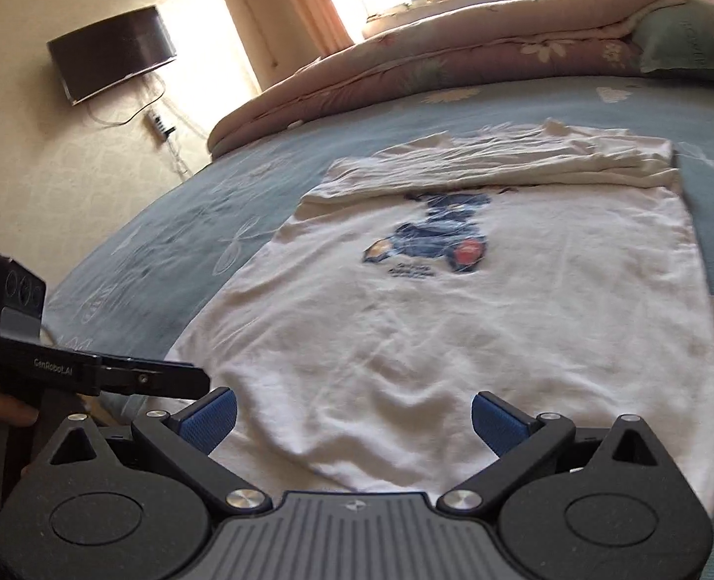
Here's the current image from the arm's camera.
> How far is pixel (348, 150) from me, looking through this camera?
63.3 cm
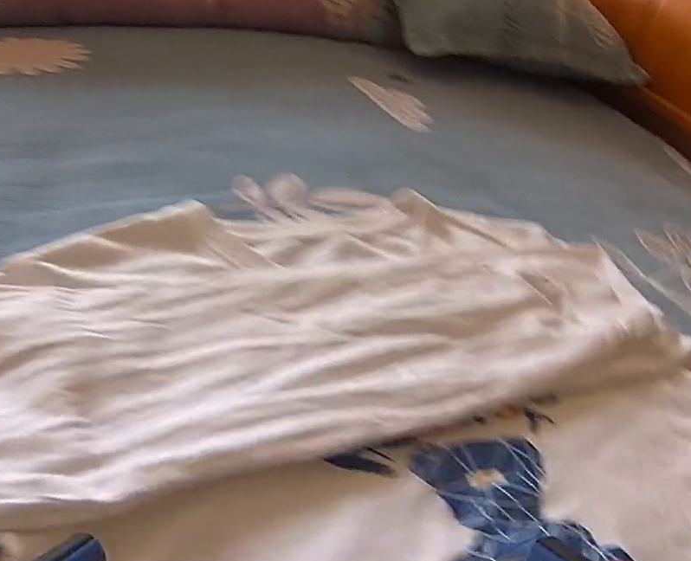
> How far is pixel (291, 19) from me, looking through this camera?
83.7 cm
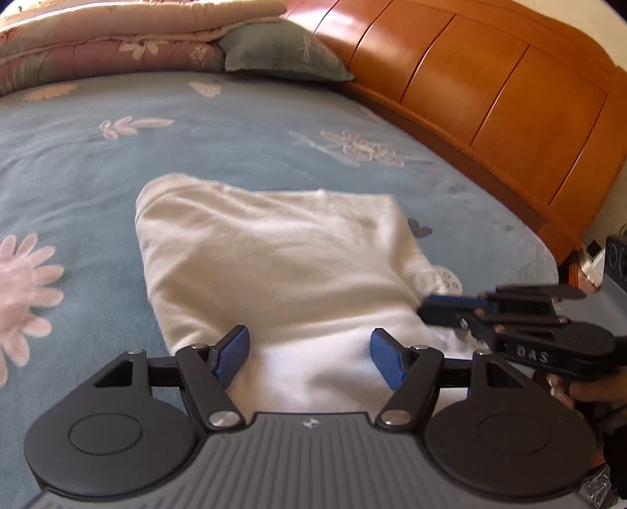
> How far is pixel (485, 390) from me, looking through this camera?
6.6 cm
